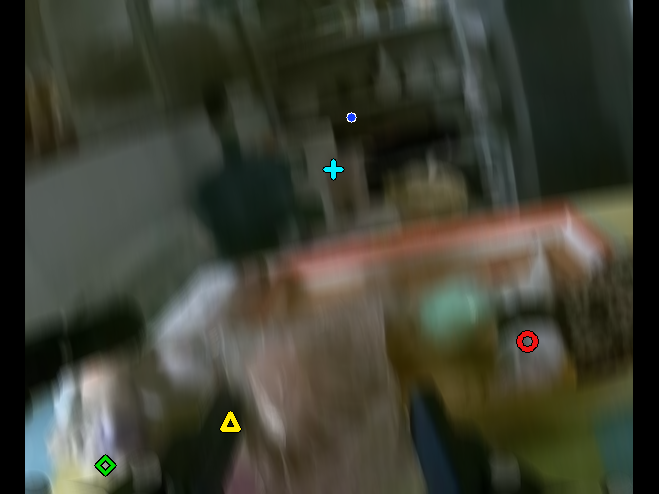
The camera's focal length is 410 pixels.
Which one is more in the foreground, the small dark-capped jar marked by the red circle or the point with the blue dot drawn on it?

The small dark-capped jar marked by the red circle.

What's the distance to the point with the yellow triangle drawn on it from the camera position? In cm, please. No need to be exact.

Approximately 10 centimeters.

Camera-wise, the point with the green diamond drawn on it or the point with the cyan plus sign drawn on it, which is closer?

The point with the green diamond drawn on it.

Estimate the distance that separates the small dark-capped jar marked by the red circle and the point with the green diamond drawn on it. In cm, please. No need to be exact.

Approximately 29 centimeters.

